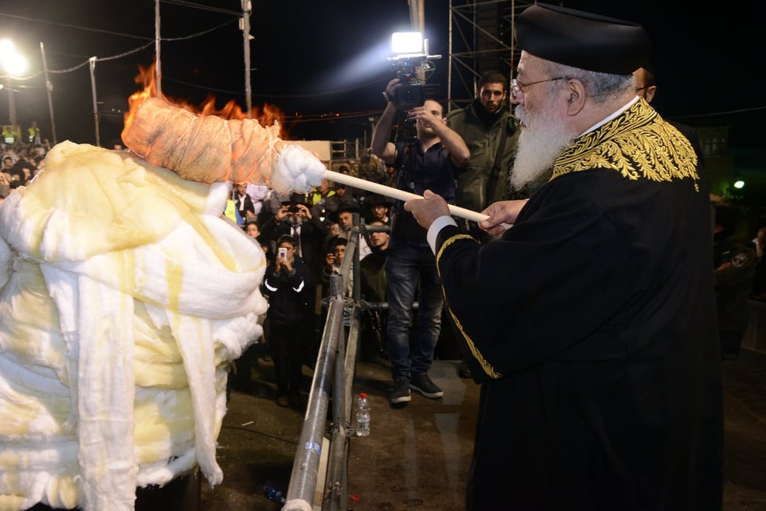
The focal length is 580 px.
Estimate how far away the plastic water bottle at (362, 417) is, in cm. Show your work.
Opposite edges: (362, 392), (362, 436)
Physical span ~ 29.2 cm
Span in pixels = 436 - 392 = 44 px
Distance from the camera = focal length * physical span / span in pixels = 580 * 29.2 / 44 = 384.9 cm
